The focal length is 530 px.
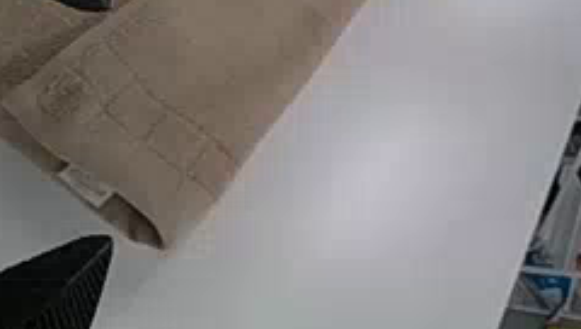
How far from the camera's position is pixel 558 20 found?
27.36 inches

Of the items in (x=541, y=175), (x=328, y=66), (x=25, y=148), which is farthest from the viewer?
(x=541, y=175)

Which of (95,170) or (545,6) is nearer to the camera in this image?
(95,170)

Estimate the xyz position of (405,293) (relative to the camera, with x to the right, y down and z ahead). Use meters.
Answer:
(0.100, 0.112, 0.462)

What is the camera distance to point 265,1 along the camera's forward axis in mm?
370

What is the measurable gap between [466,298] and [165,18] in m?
0.388

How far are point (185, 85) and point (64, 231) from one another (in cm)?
10.6

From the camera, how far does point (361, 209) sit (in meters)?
0.433

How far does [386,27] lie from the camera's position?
46.4cm

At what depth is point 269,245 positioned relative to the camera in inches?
14.75

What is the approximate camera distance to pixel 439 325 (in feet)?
1.611

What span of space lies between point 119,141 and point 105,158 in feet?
0.042

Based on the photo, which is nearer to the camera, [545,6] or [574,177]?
[545,6]

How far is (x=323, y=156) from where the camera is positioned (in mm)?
409

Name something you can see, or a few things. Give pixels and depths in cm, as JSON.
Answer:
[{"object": "small white label", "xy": [85, 187], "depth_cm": 29.1}]

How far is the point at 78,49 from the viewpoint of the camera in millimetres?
285

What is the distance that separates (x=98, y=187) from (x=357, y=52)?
0.243m

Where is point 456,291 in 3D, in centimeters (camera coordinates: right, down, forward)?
(16.0, 12.2, 51.0)
